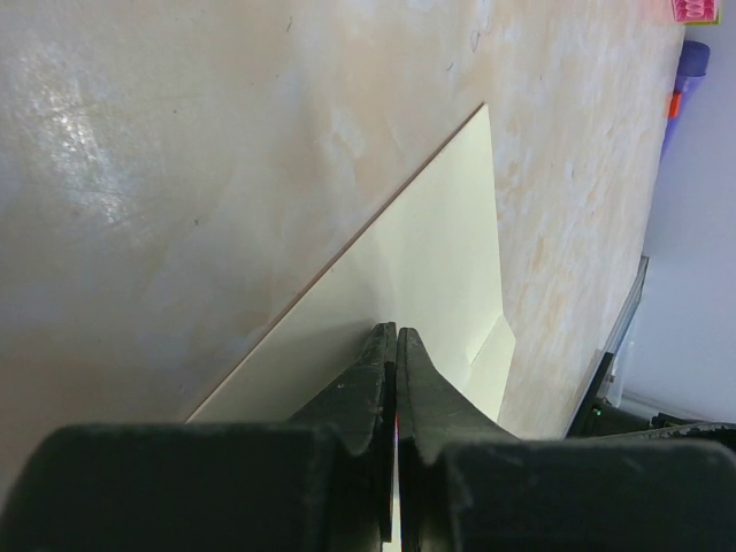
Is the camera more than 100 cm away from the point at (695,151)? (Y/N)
N

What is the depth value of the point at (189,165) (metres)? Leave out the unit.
0.088

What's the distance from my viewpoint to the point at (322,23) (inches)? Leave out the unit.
4.1

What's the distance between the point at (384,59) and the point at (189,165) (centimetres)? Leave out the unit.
6.1

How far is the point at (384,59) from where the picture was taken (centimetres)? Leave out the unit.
12.3

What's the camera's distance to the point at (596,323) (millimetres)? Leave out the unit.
491

